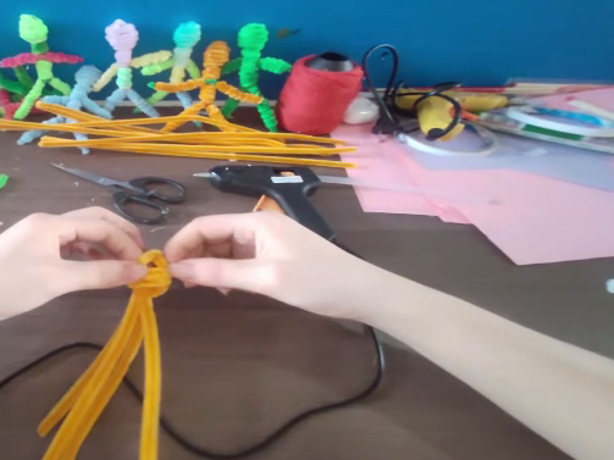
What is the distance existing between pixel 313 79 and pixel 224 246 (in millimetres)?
235

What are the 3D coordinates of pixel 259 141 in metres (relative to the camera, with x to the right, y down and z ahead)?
(-0.041, -0.114, 0.386)

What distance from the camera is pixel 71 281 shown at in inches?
6.69

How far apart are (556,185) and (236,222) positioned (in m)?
0.326

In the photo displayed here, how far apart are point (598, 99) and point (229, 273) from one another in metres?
0.525

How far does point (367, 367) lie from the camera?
0.273 m

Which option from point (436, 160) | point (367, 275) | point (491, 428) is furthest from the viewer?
point (436, 160)

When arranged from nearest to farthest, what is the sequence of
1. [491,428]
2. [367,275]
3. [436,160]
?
[367,275], [491,428], [436,160]

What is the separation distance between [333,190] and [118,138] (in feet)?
0.677

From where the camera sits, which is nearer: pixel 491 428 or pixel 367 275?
pixel 367 275

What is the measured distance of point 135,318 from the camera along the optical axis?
206mm

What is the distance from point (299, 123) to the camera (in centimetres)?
40.8

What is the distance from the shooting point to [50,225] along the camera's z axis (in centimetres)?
17.6

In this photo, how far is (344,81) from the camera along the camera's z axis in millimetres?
373

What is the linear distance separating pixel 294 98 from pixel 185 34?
13.5 cm

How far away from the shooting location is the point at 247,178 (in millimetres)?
330

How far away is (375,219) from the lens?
14.41 inches

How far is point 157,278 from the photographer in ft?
0.686

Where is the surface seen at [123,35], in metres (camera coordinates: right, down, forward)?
(-0.154, -0.236, 0.300)

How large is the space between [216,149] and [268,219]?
0.181 metres

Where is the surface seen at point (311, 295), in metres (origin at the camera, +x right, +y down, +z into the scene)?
(0.000, 0.042, 0.217)
